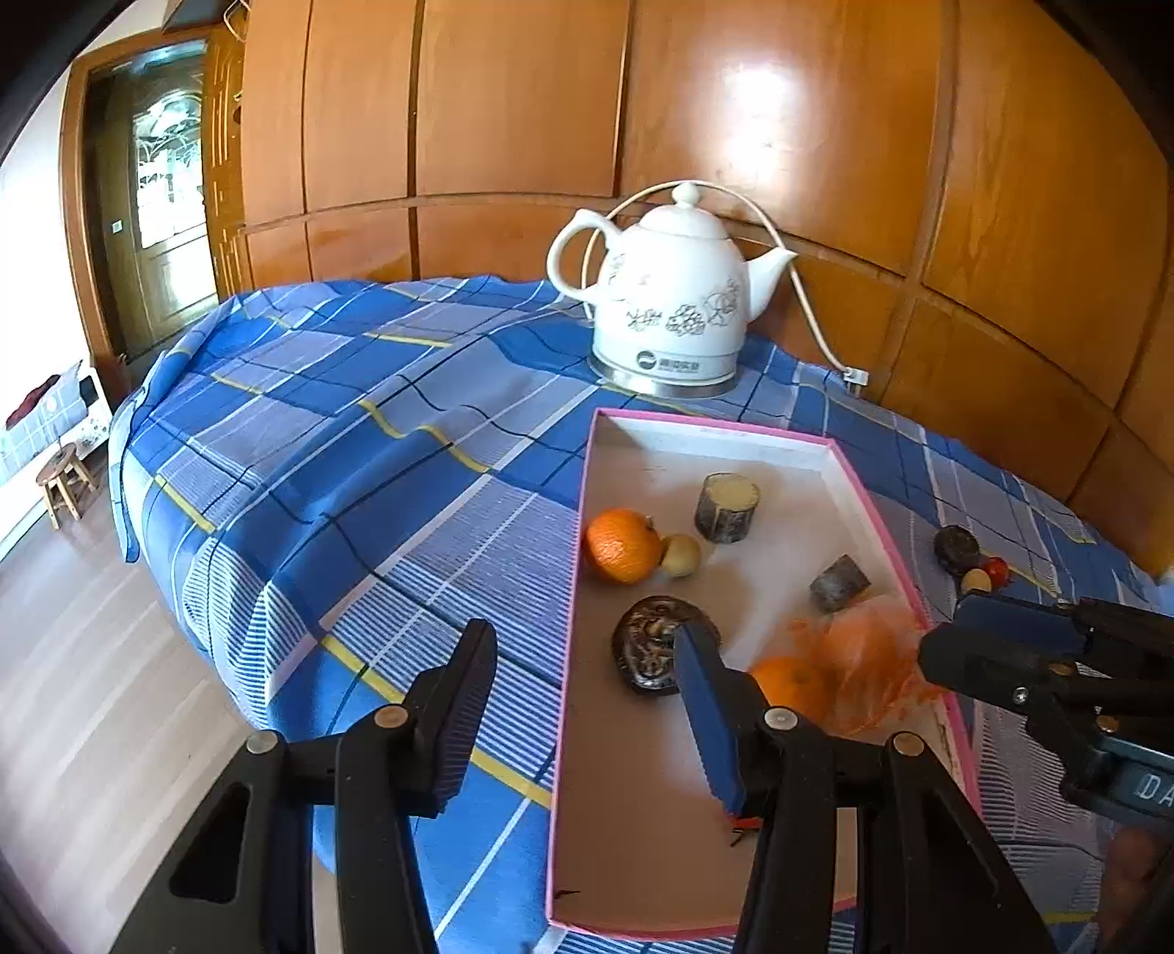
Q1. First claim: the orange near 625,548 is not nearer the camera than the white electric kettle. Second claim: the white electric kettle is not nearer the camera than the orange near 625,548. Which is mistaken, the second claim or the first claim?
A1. The first claim.

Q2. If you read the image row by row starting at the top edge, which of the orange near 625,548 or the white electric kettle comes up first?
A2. The white electric kettle.

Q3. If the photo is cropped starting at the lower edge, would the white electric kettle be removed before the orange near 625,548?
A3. No.

